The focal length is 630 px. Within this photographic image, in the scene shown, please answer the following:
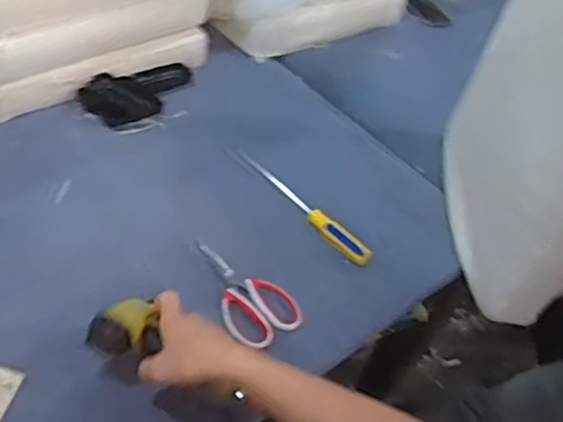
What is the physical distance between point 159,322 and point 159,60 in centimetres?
62.7

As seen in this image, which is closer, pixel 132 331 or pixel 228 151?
pixel 132 331

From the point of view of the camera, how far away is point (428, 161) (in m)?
1.18

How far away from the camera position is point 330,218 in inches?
39.28

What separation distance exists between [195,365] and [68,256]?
34.4cm

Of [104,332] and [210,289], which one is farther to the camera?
[210,289]

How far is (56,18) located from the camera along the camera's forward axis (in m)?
0.99

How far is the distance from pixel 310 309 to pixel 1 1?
636 millimetres

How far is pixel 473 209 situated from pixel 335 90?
1.390 feet

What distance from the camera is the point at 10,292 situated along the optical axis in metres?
0.85

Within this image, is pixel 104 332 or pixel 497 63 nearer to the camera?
pixel 104 332

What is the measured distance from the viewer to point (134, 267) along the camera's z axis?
2.941 ft

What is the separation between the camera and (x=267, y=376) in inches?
23.43

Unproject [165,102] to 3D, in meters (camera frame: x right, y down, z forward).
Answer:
(-0.217, -0.203, 1.160)

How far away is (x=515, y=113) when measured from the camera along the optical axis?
0.99m

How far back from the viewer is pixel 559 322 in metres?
1.42

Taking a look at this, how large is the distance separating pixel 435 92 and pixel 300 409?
0.84 meters

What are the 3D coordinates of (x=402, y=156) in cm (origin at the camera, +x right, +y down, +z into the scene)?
(22.6, -10.3, 120.6)

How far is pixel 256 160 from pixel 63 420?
0.52m

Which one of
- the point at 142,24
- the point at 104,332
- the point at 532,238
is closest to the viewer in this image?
the point at 104,332

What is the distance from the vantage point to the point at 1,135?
1001 millimetres

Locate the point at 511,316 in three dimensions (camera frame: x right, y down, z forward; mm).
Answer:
(331, 152, 949)

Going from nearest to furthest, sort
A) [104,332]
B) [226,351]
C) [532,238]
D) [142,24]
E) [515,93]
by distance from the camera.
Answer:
[226,351], [104,332], [532,238], [515,93], [142,24]
